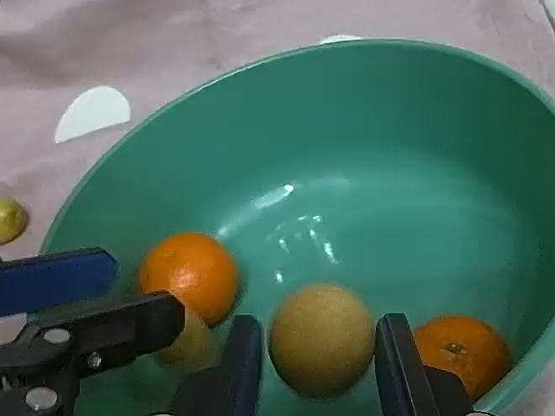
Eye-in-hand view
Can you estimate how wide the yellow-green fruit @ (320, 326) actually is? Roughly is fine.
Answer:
0.02 m.
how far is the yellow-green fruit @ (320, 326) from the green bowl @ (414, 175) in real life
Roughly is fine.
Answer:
0.16 m.
